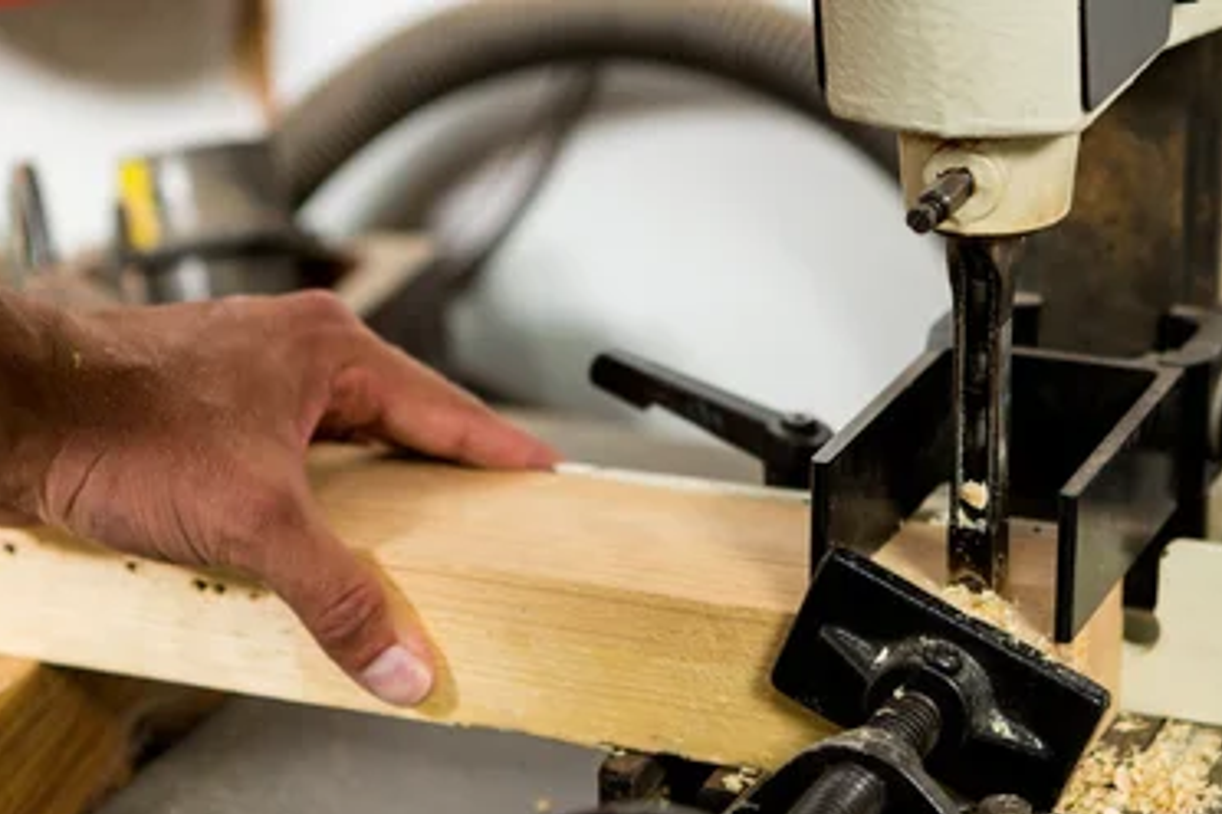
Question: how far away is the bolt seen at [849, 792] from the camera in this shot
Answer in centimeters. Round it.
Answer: 104 centimeters.

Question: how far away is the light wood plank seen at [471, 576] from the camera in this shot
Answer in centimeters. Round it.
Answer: 121 centimeters.

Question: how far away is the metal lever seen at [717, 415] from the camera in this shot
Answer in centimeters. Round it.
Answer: 130 centimeters.

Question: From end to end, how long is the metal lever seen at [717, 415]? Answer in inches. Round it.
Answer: 3 inches.

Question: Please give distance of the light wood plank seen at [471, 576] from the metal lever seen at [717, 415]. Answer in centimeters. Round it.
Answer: 14 centimeters.

